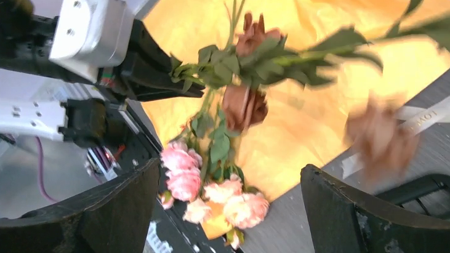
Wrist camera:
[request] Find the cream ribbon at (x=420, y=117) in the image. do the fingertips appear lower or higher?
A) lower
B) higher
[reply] A)
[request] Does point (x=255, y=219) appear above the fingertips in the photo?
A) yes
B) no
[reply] B)
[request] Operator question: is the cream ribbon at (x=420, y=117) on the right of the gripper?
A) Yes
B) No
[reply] A)
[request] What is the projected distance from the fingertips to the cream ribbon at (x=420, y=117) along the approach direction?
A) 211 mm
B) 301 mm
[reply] A)
